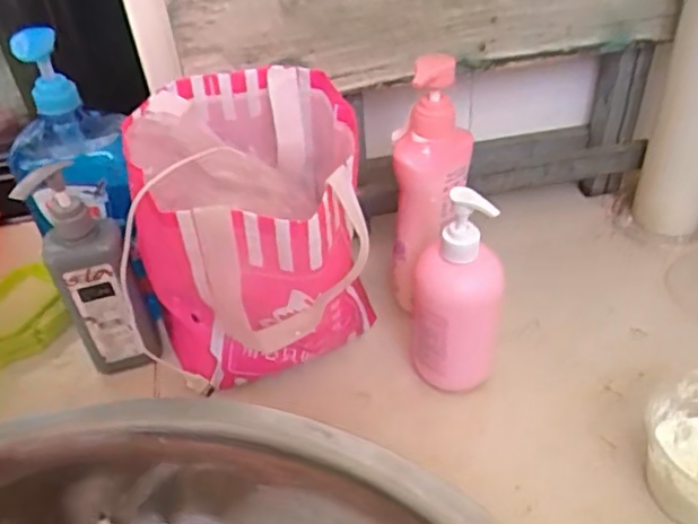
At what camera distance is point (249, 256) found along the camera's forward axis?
0.476 metres

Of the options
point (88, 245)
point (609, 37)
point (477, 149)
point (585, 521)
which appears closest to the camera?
point (585, 521)

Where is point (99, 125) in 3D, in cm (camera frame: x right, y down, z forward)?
(-22.2, -12.2, 58.3)

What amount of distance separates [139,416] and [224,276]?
0.370 feet

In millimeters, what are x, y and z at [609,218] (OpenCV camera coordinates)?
(303, -51, 759)

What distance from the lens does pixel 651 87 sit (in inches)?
27.49

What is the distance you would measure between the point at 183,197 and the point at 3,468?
222 mm

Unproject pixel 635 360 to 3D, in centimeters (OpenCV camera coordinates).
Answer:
(25.9, 8.9, 59.1)

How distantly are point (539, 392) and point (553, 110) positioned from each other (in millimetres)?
321

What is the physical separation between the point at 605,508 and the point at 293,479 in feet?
0.815

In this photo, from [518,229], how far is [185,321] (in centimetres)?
38.7

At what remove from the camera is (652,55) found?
664mm

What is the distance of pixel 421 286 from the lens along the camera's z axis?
0.521 metres

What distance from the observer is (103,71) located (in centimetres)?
67.0

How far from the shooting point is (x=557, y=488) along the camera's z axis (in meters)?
0.510

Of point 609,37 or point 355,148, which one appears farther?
point 609,37

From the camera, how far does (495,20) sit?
59.5cm

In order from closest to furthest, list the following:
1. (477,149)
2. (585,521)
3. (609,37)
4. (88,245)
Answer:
(585,521) → (88,245) → (609,37) → (477,149)

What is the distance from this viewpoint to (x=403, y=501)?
1.192 ft

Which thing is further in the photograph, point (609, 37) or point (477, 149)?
point (477, 149)

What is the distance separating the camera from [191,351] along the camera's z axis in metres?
0.607

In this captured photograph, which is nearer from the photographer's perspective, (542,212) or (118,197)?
(118,197)

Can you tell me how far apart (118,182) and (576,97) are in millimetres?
482
